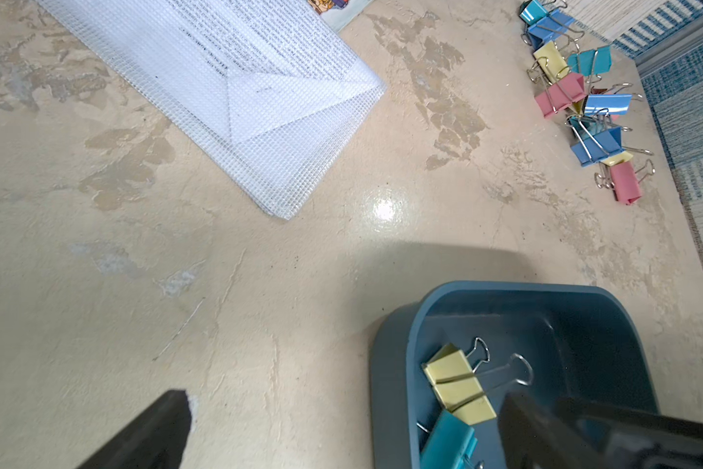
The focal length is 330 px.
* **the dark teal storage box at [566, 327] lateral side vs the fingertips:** right
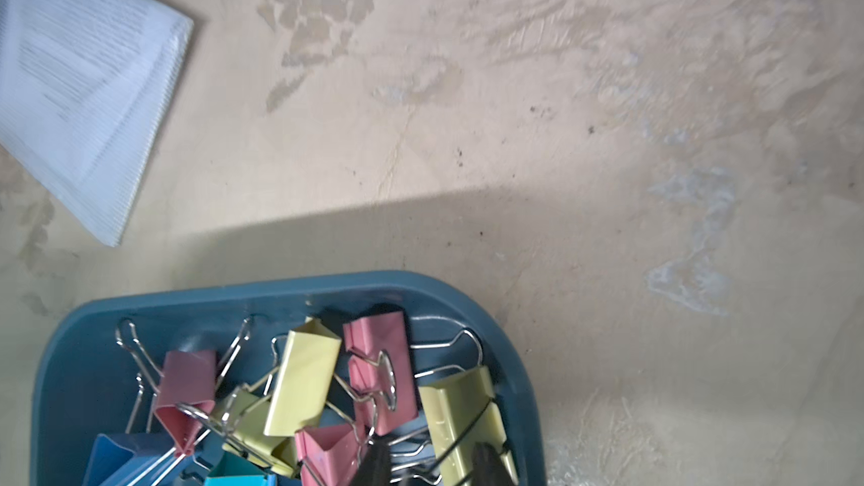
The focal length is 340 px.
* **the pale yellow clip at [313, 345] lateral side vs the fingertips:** left
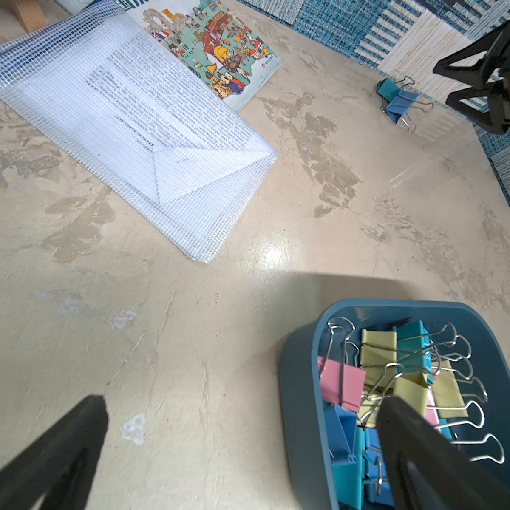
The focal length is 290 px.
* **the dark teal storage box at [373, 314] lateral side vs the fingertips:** right
